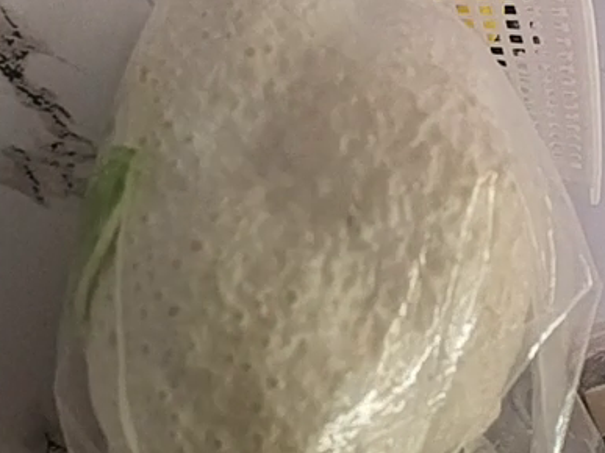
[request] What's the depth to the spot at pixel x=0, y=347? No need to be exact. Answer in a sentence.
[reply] I'd say 8 centimeters.
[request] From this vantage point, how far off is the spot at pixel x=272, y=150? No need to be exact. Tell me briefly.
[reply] Looks like 7 centimeters.
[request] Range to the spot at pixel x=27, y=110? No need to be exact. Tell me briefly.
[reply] About 9 centimeters from the camera.
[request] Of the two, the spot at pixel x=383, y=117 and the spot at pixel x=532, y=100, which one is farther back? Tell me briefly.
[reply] the spot at pixel x=532, y=100
